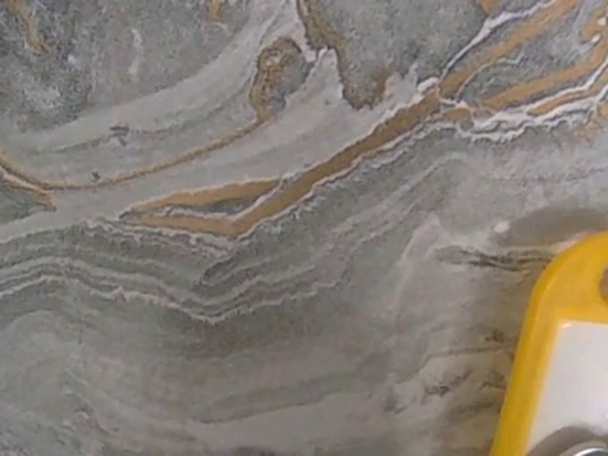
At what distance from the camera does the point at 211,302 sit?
0.102 m

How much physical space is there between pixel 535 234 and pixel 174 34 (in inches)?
2.12

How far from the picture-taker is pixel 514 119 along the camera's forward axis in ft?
0.314

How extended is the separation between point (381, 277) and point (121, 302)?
3.6cm

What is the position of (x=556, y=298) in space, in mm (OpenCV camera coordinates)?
(32, 9, 94)

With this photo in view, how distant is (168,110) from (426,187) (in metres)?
0.035

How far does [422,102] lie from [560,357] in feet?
0.123

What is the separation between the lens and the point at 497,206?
3.83 inches

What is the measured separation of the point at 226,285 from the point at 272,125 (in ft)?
0.074

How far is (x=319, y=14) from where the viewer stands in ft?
0.313

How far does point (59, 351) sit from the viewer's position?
0.105 m

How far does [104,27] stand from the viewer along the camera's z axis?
9.8 centimetres

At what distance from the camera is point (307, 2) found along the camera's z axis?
9.5 centimetres

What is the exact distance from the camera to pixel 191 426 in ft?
0.344

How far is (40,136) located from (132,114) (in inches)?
0.52

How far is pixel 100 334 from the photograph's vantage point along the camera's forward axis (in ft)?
0.341

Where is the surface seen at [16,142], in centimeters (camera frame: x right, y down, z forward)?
(-3.9, -1.2, 10.1)

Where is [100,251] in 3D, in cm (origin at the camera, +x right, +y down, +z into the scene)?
(-2.8, 0.3, 10.2)
